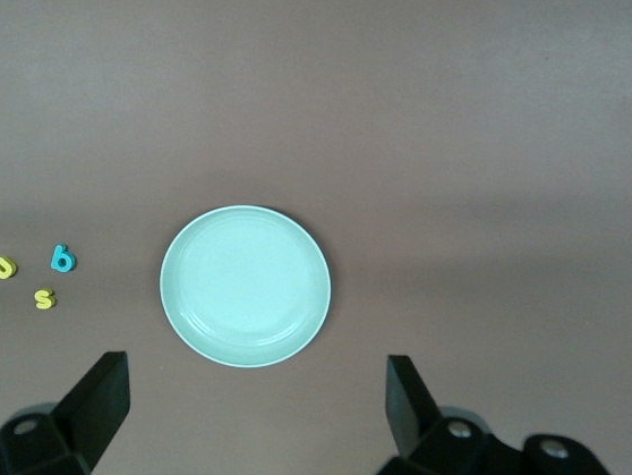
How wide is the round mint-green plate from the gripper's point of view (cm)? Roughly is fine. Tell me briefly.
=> 20cm, roughly.
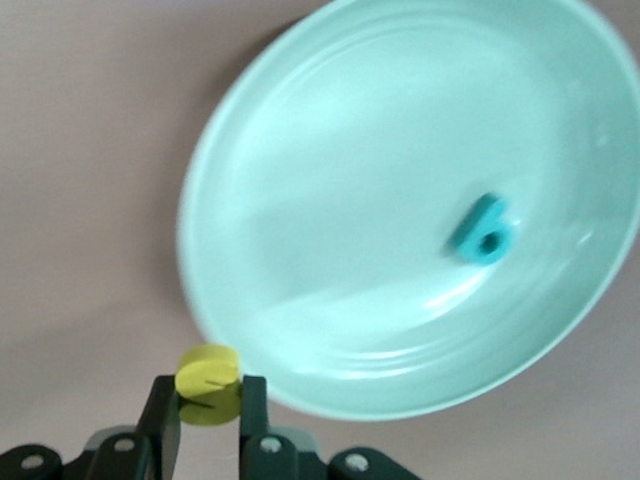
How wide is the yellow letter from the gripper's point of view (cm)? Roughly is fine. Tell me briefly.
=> 2cm, roughly.
